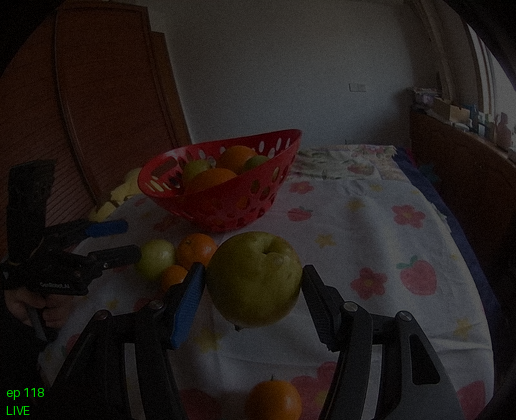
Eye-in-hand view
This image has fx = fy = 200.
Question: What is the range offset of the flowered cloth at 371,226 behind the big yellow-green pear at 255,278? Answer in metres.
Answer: 0.119

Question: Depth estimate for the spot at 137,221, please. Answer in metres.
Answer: 0.349

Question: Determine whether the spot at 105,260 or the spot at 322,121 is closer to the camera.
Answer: spot at 105,260

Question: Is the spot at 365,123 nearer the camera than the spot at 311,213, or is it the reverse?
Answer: spot at 311,213

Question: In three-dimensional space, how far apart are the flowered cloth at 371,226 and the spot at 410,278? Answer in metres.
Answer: 0.086

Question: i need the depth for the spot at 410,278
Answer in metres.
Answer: 0.140

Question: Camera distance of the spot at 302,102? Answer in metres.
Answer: 1.695

